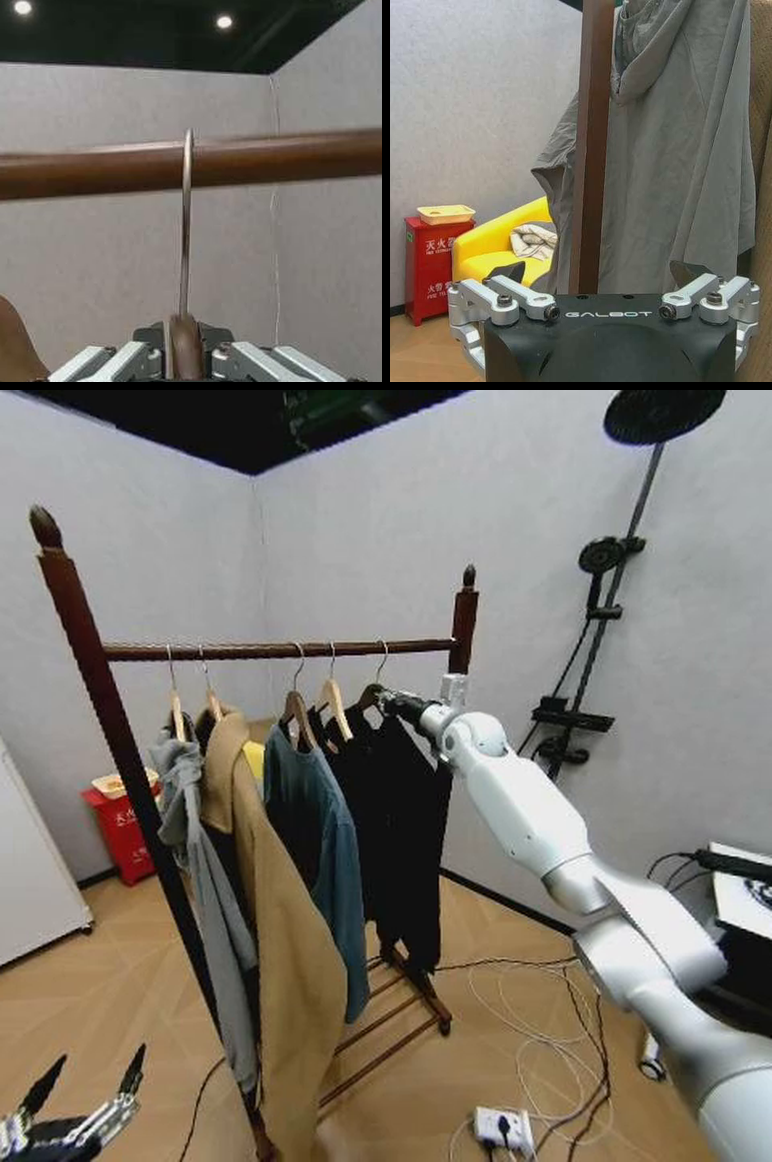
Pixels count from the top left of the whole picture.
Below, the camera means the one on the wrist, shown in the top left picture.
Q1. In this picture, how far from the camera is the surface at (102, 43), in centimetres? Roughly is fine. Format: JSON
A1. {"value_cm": 318}

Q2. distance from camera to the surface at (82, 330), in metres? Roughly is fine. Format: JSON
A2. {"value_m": 1.54}

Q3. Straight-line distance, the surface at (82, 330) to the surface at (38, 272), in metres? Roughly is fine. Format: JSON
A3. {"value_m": 0.24}

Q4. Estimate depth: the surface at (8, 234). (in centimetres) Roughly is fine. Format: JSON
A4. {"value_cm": 149}

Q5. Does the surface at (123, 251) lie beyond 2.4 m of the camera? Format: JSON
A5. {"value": false}

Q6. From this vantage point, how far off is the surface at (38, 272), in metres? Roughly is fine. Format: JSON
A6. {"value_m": 1.54}

